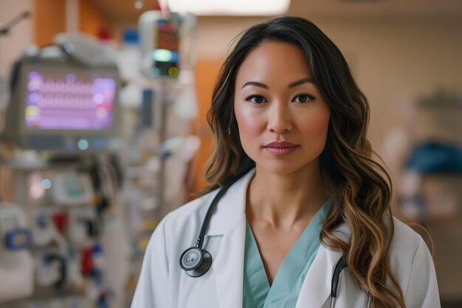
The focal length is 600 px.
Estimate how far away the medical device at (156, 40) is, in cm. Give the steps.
Edge pixels: (158, 10), (160, 77)
True size ~ 36.5 cm
Size in the image = sqrt((160 - 158)**2 + (77 - 10)**2) = 67 px
Distance = focal length * true size / size in the image = 600 * 36.5 / 67 = 326.9 cm
